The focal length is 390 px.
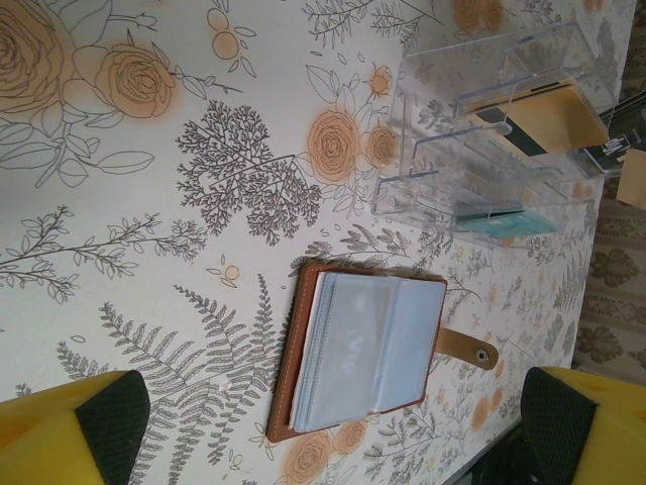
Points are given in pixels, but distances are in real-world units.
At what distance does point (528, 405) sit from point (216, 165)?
148 mm

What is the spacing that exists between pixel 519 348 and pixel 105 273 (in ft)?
1.56

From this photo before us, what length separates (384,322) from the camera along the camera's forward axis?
0.856 ft

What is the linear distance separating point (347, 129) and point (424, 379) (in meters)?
0.21

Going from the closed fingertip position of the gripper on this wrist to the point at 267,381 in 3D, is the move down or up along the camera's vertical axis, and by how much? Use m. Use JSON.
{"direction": "down", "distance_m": 0.042}

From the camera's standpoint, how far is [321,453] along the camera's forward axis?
0.26 m

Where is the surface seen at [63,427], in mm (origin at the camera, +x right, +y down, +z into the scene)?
(-45, 32, 67)

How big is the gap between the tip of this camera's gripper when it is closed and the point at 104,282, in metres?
0.11

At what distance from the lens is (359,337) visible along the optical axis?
0.809 ft

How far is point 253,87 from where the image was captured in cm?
18.3

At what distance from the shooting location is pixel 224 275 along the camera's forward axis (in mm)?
188

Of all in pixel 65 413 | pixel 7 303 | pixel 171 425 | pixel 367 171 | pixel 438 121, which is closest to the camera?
pixel 65 413

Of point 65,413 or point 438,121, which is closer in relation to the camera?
point 65,413

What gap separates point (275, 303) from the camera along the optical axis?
0.694ft

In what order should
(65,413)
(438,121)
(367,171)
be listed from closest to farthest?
(65,413) < (367,171) < (438,121)

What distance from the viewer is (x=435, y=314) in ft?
1.02

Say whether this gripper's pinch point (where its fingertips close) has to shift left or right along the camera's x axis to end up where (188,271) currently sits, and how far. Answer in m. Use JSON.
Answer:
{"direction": "left", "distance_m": 0.063}

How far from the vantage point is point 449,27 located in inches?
10.96

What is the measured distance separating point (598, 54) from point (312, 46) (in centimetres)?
49.9

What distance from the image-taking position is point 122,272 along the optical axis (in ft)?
0.51

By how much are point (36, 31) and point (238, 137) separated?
7.9cm

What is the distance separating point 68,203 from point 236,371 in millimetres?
111

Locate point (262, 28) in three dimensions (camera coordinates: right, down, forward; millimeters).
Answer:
(-29, -99, 181)

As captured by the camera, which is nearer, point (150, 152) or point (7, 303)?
point (7, 303)

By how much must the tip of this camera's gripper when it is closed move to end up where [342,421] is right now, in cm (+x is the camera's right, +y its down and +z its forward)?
(0.9, 7.9, 15.5)

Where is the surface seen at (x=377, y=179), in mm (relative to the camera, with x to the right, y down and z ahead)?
(32, -41, 251)

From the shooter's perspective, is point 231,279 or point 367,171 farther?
point 367,171
